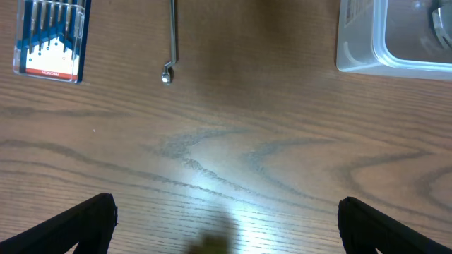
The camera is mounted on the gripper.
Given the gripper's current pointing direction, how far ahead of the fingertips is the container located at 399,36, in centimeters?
Still 20.9 cm.
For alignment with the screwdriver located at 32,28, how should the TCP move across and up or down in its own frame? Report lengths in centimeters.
Shift 22.7 cm left and 5.9 cm up.
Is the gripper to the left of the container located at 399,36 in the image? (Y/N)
Y
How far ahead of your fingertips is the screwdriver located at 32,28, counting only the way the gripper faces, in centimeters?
21.6 cm or so.
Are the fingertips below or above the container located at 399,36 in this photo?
The fingertips appear below the container located at 399,36 in the photo.
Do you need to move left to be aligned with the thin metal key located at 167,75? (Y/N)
Y
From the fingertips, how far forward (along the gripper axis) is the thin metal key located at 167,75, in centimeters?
Roughly 19.3 cm.
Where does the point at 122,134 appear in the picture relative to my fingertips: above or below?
The point at 122,134 appears above the fingertips in the picture.
